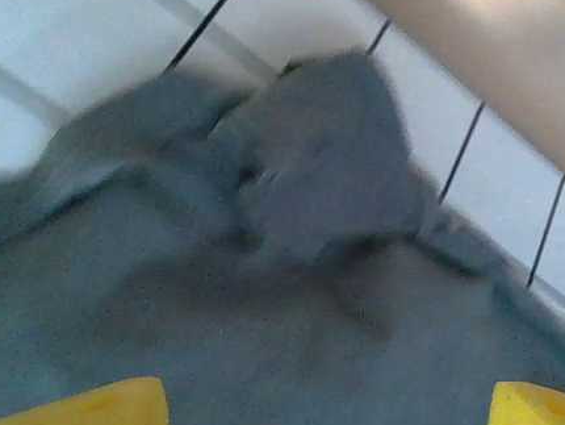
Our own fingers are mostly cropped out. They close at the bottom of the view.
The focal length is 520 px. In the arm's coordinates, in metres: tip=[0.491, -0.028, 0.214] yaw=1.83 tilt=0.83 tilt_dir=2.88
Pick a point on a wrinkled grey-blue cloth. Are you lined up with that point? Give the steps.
Wrinkled grey-blue cloth: at (297, 332)
Where the gripper would land if it went straight down: (155, 365)
Gap right in the image ≈ 0.071 m
Gap up in the image ≈ 0.015 m
Image right, in the arm's axes = (cos(yaw), sin(yaw)) = (cos(1.83), sin(1.83)) = (-0.256, 0.967)
Image up, in the arm's axes = (-sin(yaw), cos(yaw)) = (-0.967, -0.256)
Move = gap right × image right + gap up × image up = 0.071 × (-0.256, 0.967) + 0.015 × (-0.967, -0.256) = (-0.033, 0.065) m
New position = tip + move = (0.491, -0.028) + (-0.033, 0.065) = (0.458, 0.037) m
Length of the move = √((-0.033)² + 0.065²) = 0.073 m
Lined up (within 0.02 m)? 0.073 ≥ 0.02, so no
